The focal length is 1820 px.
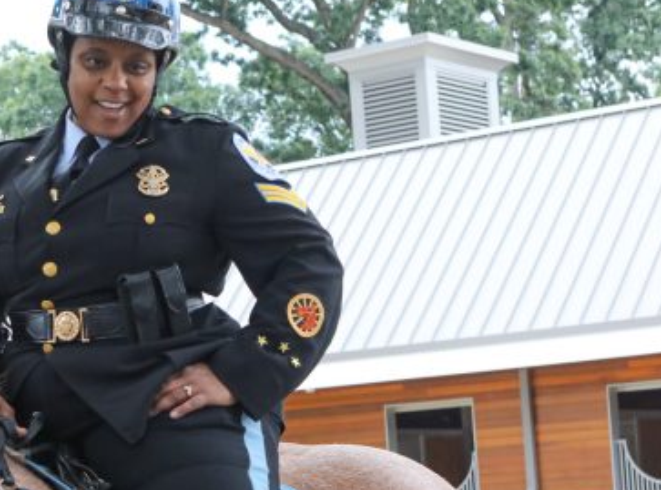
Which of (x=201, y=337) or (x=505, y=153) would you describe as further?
(x=505, y=153)

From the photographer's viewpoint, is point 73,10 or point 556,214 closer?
point 73,10

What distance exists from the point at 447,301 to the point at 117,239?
710 inches

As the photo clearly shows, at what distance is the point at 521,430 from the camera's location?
2301 centimetres

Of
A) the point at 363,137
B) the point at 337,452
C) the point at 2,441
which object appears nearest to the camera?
the point at 2,441

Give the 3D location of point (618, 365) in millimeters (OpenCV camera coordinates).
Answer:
(3511, 1476, 22495)

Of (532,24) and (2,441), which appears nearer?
(2,441)

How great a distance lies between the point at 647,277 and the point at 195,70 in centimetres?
2138

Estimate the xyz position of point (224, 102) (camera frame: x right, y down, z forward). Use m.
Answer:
(-2.37, -3.18, 40.96)

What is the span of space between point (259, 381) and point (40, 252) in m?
0.65

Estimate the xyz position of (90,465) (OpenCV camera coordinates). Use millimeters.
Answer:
(-591, 542, 4434)

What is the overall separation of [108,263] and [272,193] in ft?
1.52

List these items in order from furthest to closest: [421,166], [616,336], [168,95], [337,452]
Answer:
[168,95] → [421,166] → [616,336] → [337,452]

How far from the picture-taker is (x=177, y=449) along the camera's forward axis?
4.33 m

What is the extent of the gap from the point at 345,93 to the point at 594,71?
9982mm

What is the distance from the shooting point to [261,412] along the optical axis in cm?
450

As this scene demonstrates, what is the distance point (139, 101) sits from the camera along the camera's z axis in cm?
468

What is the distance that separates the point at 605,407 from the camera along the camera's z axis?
22660 millimetres

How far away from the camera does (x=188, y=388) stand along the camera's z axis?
4.39 metres

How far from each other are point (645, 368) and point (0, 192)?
18.4 m

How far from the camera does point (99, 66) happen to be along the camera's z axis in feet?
15.2

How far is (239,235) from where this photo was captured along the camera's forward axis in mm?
4660

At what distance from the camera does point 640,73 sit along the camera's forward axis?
4738cm
